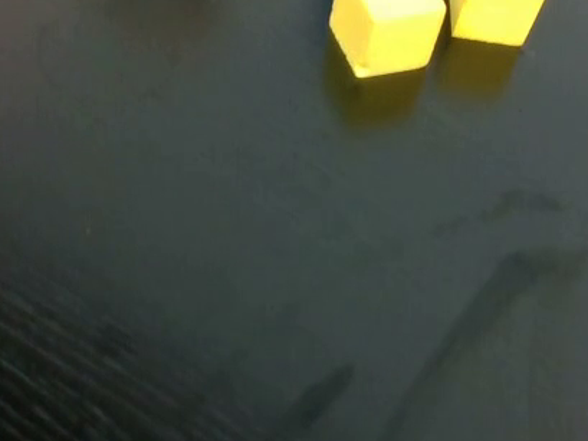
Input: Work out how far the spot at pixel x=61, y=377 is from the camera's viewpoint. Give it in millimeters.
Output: 286 millimeters
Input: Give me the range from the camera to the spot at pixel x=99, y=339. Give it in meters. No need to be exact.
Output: 0.30 meters
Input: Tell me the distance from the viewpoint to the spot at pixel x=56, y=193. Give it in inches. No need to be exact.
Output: 13 inches
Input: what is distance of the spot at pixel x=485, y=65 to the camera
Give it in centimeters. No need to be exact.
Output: 41 centimeters
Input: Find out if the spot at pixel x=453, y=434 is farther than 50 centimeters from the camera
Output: no
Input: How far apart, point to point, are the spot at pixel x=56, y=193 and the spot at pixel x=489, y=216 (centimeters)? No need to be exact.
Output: 17 centimeters
